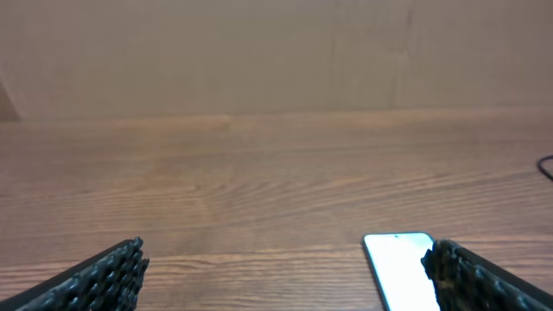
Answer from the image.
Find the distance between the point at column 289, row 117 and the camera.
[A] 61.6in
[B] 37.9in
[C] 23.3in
C
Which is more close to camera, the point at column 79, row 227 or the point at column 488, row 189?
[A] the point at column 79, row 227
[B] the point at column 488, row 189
A
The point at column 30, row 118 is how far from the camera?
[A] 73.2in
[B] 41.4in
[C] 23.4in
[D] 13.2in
C
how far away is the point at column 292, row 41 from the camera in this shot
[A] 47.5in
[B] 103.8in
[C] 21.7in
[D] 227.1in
C
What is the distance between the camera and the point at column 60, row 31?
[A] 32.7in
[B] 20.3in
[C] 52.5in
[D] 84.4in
B
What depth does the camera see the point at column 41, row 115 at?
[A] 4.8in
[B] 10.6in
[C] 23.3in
C
